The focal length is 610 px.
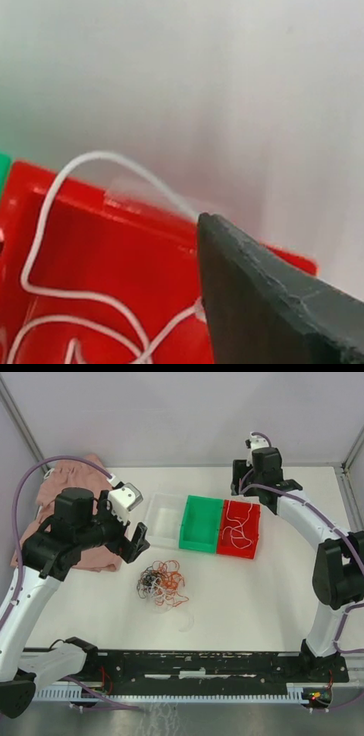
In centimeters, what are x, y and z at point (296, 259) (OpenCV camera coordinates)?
(4.0, 2.8, 23.2)

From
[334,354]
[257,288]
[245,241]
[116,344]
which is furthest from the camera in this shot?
[116,344]

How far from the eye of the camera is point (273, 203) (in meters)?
0.309

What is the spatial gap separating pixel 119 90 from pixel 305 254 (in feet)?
0.398

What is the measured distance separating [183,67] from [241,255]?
209 millimetres

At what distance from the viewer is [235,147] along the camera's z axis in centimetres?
31.0

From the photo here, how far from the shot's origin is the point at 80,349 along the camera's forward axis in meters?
0.300

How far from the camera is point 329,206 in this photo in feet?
1.016

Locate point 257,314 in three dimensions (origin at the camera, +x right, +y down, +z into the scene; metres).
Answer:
(0.012, 0.021, 0.102)

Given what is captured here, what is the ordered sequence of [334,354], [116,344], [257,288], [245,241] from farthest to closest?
[116,344] → [245,241] → [257,288] → [334,354]

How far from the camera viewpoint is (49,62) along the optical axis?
310 mm

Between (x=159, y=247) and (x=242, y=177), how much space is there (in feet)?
0.175

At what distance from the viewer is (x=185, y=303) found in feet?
0.997

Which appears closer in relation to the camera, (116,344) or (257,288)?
(257,288)

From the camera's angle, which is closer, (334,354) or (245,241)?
(334,354)

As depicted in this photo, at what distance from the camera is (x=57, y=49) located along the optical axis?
1.020 feet

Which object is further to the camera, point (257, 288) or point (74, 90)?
point (74, 90)

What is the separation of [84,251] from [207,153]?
7.8cm

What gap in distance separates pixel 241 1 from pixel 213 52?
0.098 feet

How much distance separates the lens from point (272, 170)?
31.0cm

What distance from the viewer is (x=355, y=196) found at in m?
0.310

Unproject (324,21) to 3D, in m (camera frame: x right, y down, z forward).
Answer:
(0.070, -0.080, 0.315)

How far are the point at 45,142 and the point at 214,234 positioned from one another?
192 mm
